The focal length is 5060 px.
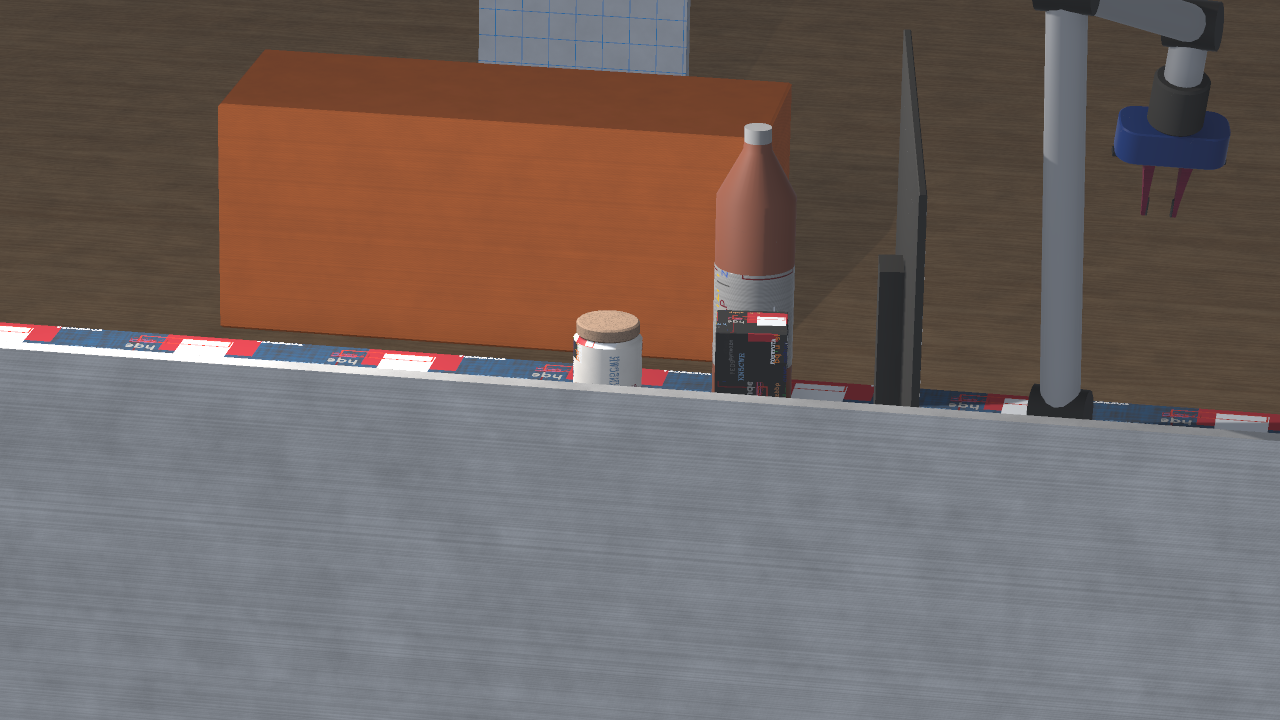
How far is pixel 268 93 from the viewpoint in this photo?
7609 mm

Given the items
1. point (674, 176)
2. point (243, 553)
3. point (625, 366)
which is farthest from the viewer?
point (674, 176)

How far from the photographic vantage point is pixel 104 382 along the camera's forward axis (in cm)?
485.6

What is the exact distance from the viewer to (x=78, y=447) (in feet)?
16.022

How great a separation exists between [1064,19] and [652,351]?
2564 millimetres

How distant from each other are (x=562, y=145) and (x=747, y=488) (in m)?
2.747

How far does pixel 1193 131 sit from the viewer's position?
5625 mm

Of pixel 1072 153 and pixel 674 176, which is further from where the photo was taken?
pixel 674 176

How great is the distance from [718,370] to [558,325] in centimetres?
238.1

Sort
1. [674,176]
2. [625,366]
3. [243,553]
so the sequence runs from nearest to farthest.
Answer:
[243,553] < [625,366] < [674,176]

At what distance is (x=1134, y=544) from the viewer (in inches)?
186.68

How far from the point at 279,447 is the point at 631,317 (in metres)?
0.680

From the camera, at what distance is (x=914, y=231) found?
16.184 feet

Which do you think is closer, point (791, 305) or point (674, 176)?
point (791, 305)

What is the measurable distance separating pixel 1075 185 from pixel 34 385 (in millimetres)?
1084

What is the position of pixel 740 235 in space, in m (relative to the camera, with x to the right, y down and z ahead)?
(0.109, -0.135, 5.491)

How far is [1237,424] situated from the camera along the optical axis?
5.538 m

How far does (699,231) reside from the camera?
7500mm

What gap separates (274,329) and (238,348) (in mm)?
1954

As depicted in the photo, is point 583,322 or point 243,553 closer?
point 243,553

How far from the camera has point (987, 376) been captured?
7.533m

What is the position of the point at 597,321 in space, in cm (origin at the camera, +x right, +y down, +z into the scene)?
(-4.5, -4.1, 541.2)

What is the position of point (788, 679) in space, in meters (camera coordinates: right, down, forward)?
(0.142, 0.306, 4.845)
